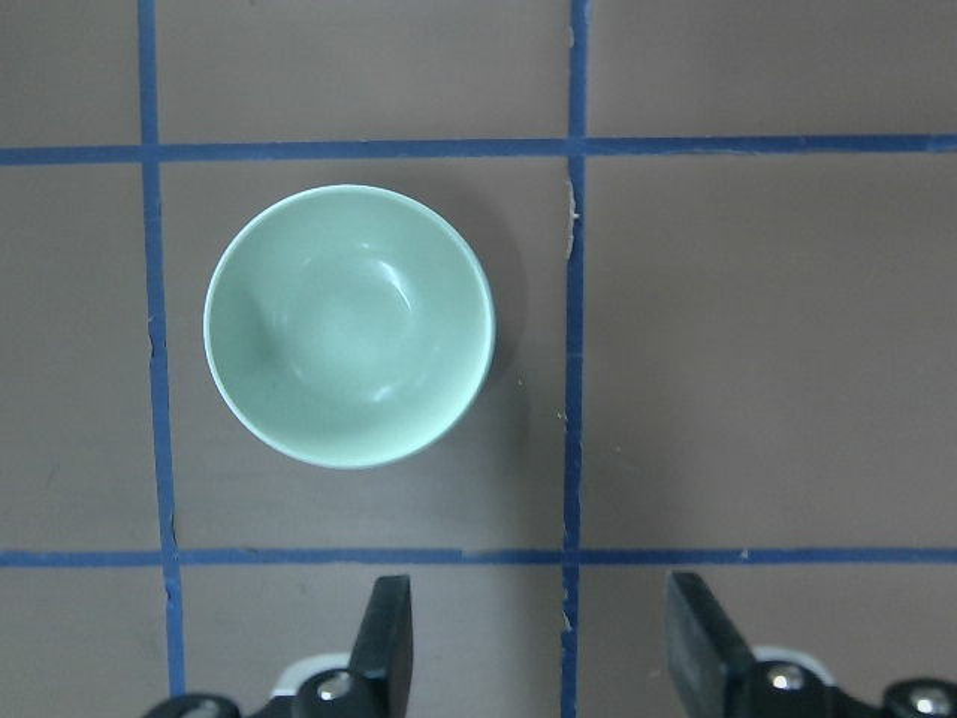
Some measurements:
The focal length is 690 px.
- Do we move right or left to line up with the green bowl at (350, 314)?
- I'm going with left.
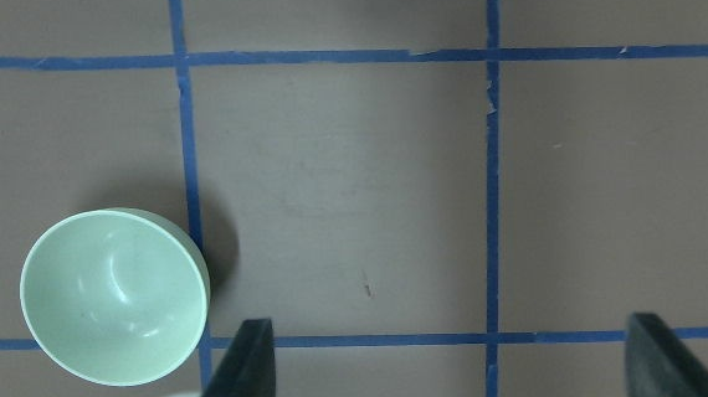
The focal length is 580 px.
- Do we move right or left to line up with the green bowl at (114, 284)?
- I'm going with left.
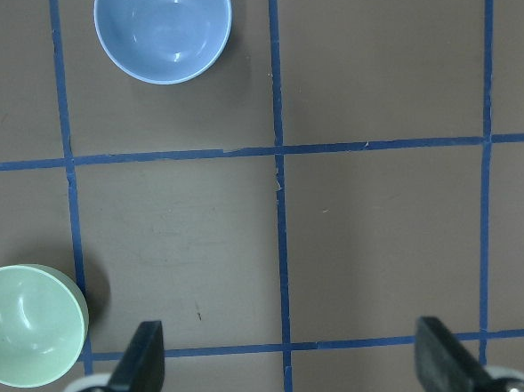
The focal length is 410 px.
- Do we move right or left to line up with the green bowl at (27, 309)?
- I'm going with left.
